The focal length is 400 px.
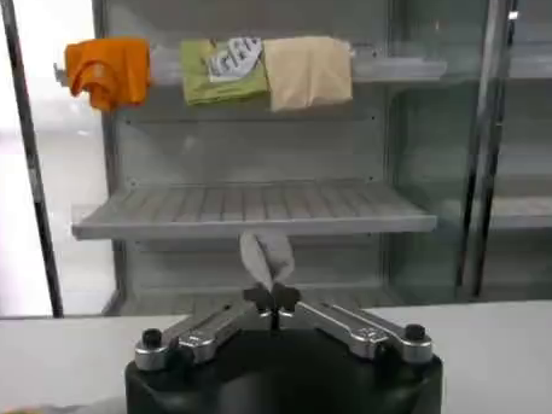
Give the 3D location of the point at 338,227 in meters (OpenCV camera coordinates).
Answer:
(0.154, 0.051, 1.001)

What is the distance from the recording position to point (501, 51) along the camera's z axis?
0.81 m

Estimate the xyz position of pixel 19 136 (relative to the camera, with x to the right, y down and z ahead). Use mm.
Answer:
(-982, -268, 1487)

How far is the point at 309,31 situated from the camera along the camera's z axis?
49.93 inches

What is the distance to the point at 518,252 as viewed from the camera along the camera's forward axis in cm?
143.0

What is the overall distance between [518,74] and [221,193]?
81.5cm

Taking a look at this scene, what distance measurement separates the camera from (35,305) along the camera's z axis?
167.2cm

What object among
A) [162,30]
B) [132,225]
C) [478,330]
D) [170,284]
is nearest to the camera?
[478,330]

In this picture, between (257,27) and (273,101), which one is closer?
(273,101)

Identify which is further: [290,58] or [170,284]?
[170,284]

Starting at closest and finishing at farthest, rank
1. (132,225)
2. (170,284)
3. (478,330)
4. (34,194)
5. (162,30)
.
(478,330) < (34,194) < (132,225) < (162,30) < (170,284)

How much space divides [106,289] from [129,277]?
10.5cm

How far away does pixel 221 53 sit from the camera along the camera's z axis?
89.4 centimetres

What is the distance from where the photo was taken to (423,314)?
456 mm

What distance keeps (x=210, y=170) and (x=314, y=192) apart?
14.10 inches

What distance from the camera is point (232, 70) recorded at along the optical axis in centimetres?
89.2

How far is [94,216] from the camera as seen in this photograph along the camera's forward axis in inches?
40.31

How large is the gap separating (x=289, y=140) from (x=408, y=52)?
1.438 ft

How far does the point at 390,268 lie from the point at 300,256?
0.31m

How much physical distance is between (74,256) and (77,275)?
0.06 meters

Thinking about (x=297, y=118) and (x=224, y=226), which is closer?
(x=224, y=226)

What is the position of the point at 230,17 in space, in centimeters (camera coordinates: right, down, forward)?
(-14.5, -59.1, 124.5)

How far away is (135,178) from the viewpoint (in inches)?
51.84
